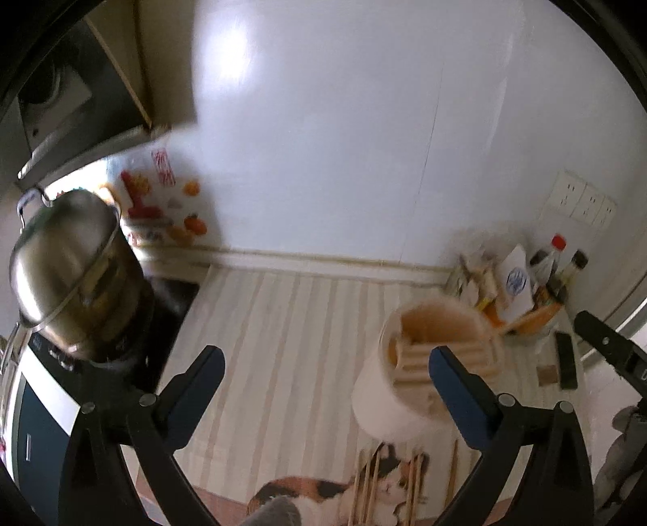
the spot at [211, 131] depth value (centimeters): 31.4
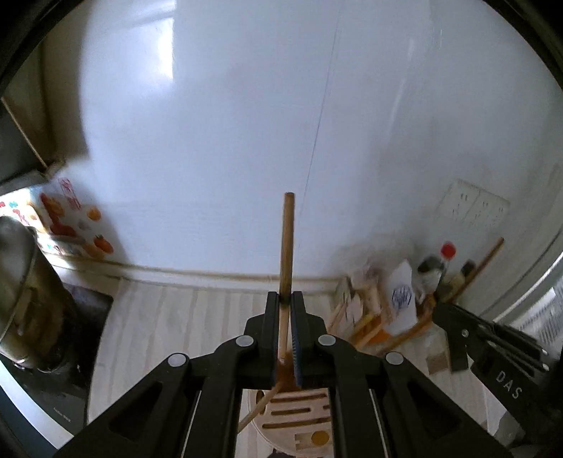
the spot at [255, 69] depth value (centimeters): 19.9
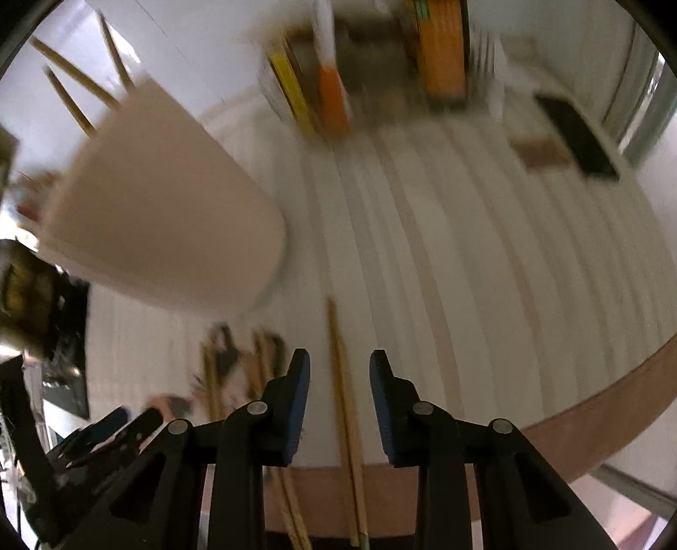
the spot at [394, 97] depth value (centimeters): 23.3
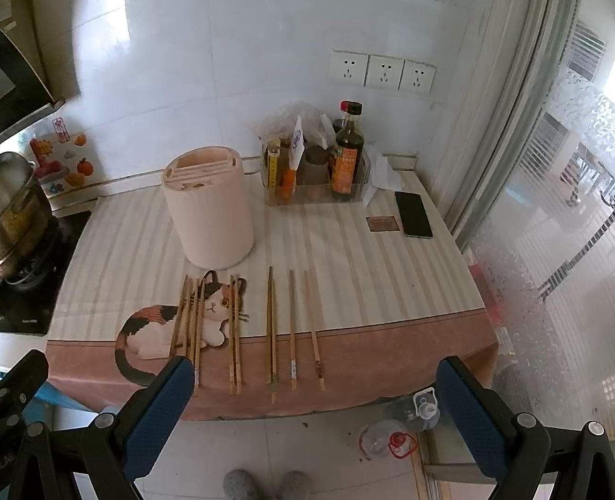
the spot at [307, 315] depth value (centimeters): 50.0
